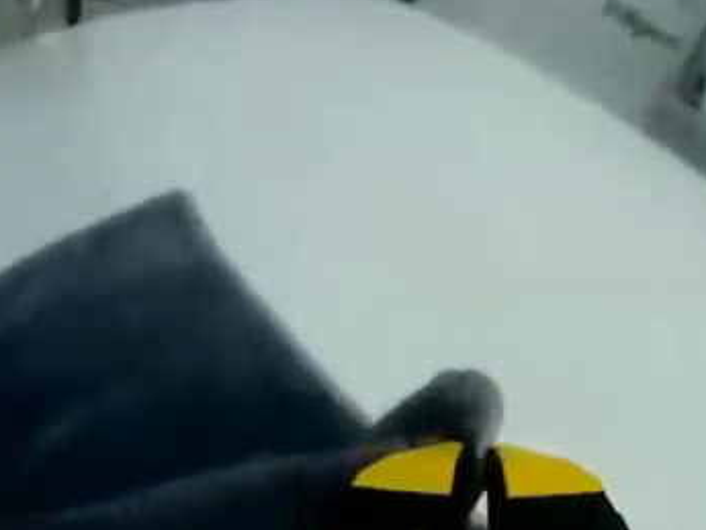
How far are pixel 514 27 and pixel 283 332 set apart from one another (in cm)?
268.5

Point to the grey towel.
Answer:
(70,373)

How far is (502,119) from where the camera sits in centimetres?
55.4

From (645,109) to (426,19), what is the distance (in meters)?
1.79

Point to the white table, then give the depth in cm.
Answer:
(459,209), 38.0 cm

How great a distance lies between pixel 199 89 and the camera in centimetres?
44.6

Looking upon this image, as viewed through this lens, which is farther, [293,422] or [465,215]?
[465,215]

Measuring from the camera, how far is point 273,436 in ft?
0.63

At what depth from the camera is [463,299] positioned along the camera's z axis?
0.996 ft

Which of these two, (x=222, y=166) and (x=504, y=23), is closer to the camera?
(x=222, y=166)

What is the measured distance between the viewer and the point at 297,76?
514 mm

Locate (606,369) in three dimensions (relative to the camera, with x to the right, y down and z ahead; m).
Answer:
(0.184, 0.082, 0.275)

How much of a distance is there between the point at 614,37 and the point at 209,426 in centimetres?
261.4

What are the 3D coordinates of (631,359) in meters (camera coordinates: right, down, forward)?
(0.215, 0.079, 0.286)

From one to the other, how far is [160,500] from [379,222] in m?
0.26

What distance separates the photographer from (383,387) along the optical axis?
9.60 inches

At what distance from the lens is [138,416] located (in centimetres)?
18.6

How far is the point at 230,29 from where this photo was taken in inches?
23.77

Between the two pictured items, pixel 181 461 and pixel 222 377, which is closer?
pixel 181 461
